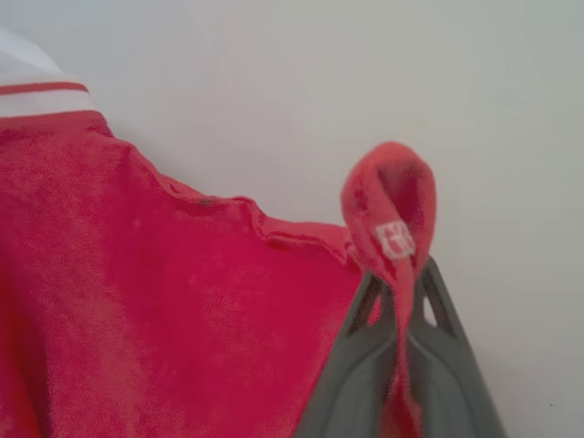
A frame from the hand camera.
Query: Relative to the camera, is pixel (x=560, y=62) nearer than pixel (x=205, y=15)?
Result: yes
Query: What distance is there between pixel (x=122, y=42) and pixel (x=510, y=42) in inches? Reply in plain English.
Result: ~9.3 inches
Query: Given 25 inches, is pixel (x=122, y=42) nearer the camera than that?
Result: yes
Query: the depth at pixel (x=560, y=150) in inches? Reply in plain English.
Result: About 9.3 inches.
Query: Give me the range from the camera to pixel (x=521, y=143). (Unit: inches) Reply in plain English.
Result: 9.6 inches or so.
Query: From the camera's point of view, is pixel (x=510, y=42) or pixel (x=307, y=60) farther away? Reply in plain English.
Result: Pixel (x=307, y=60) is further.
Query: Report the point-to-point distance between pixel (x=307, y=60) and pixel (x=521, y=143). (Unit: inches) Reply in plain English.
Result: Around 5.3 inches.
Query: How far is pixel (x=205, y=15) from pixel (x=560, y=62) in inches? Reply in plain English.
Result: ~8.2 inches
